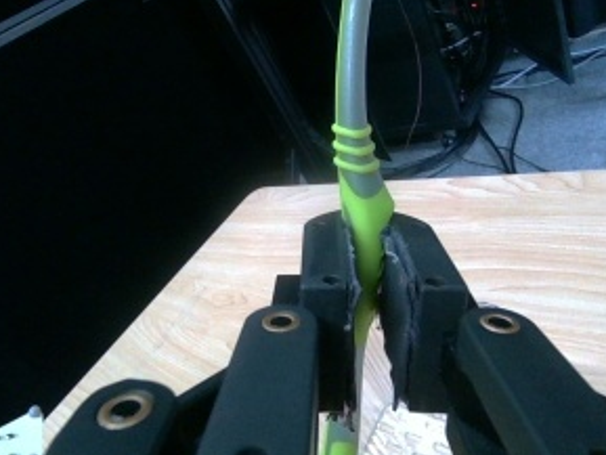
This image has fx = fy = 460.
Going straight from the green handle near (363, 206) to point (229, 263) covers 1.6 feet.
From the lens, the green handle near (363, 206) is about 0.3 feet away.
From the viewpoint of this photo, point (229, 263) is 1.8 feet away.
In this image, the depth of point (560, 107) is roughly 5.1 feet.
